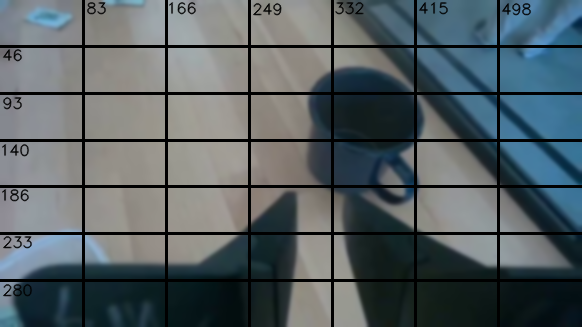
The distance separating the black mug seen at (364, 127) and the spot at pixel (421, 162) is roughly 80 mm.
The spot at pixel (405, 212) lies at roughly 307 mm from the camera.
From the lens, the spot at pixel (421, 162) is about 343 mm away.
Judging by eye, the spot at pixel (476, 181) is 336 mm from the camera.
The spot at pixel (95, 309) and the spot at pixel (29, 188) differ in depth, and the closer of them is the spot at pixel (95, 309).
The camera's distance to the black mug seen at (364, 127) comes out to 332 mm.
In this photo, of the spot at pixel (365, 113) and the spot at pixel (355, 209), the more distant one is the spot at pixel (365, 113).
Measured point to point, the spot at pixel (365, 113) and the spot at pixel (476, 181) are 153 mm apart.
